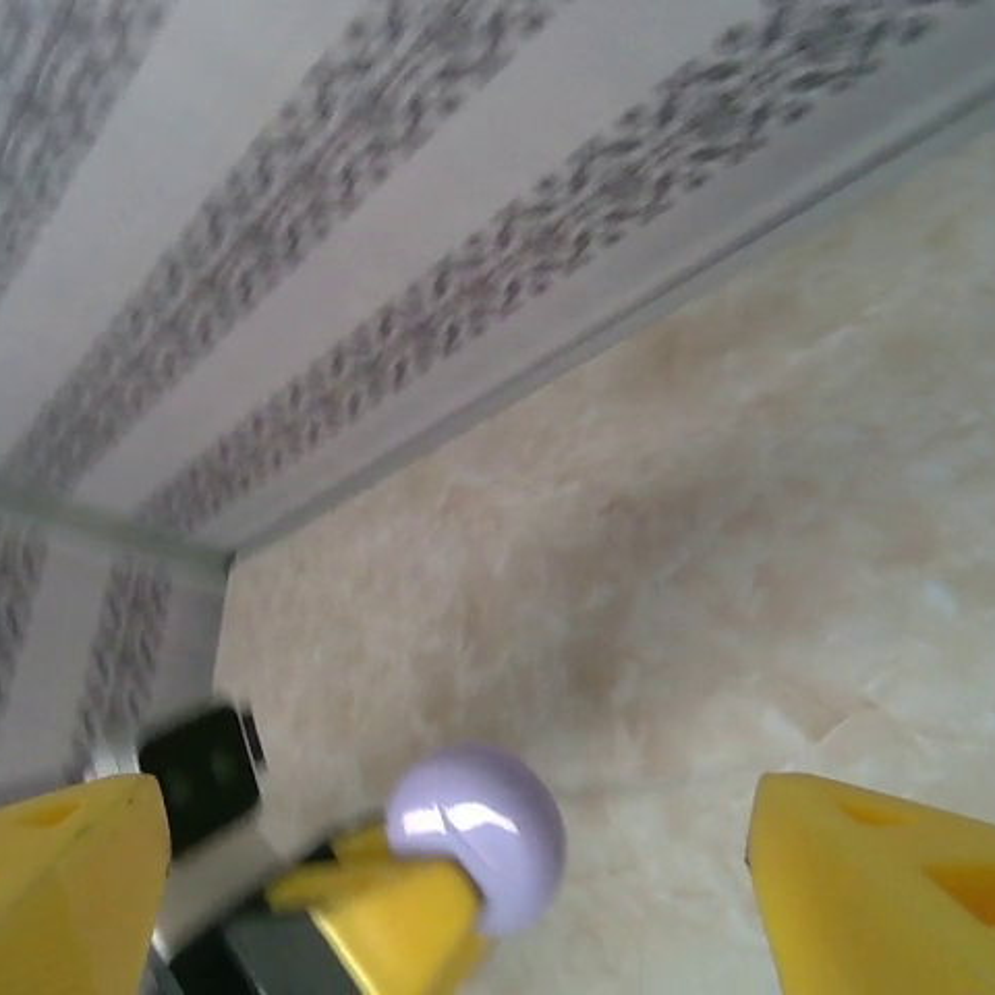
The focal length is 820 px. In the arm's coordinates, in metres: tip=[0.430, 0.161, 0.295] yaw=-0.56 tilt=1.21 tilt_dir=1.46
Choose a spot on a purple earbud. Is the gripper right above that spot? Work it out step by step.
Purple earbud: at (469, 803)
Spot straight below the gripper: right of the image
Offset right in the image ≈ -0.081 m
Offset up in the image ≈ 0.024 m
Image right, in the arm's axes = (cos(yaw), sin(yaw)) = (cos(-0.56), sin(-0.56)) = (0.847, -0.531)
Image up, in the arm's axes = (-sin(yaw), cos(yaw)) = (0.531, 0.847)
Move = offset right * image right + offset up * image up = -0.081 * (0.847, -0.531) + 0.024 * (0.531, 0.847) = (-0.056, 0.063) m
New position = tip + move = (0.430, 0.161) + (-0.056, 0.063) = (0.374, 0.224) m
Length of the move = sqrt((-0.056)^2 + 0.063^2) = 0.084 m
Lined up (within 0.02 m)? 0.084 >= 0.02, so no
